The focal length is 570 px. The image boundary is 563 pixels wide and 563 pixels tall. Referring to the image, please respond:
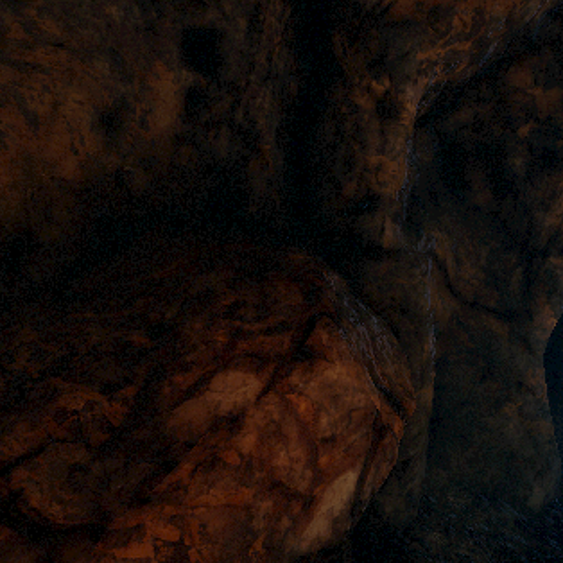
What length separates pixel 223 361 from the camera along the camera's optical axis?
6.80 ft

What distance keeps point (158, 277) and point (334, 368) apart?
36.9 inches

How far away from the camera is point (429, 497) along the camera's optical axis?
374 cm

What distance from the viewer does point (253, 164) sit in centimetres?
351

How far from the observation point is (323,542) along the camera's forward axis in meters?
2.11

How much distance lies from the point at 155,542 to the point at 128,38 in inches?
98.8

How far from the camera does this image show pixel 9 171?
2.71 m

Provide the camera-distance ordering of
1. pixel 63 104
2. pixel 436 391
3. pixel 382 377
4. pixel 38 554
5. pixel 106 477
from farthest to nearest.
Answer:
1. pixel 436 391
2. pixel 63 104
3. pixel 382 377
4. pixel 106 477
5. pixel 38 554

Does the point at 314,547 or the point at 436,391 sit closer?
the point at 314,547

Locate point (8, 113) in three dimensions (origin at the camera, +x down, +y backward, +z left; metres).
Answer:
(-0.66, -2.72, 1.09)

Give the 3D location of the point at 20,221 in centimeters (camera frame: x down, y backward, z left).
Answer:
(-24, -284, 112)

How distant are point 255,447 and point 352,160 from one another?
7.11ft

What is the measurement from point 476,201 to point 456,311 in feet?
3.09

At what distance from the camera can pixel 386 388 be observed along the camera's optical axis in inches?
94.0

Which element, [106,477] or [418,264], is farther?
[418,264]

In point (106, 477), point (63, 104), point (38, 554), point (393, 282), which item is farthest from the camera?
point (393, 282)

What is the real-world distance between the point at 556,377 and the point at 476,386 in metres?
2.56

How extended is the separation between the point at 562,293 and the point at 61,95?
3783 mm

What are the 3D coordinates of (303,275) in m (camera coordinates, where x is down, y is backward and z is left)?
(-0.02, -2.42, -0.11)

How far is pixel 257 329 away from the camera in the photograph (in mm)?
2136

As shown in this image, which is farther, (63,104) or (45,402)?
(63,104)

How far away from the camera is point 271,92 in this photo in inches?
138

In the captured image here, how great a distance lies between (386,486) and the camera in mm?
3212
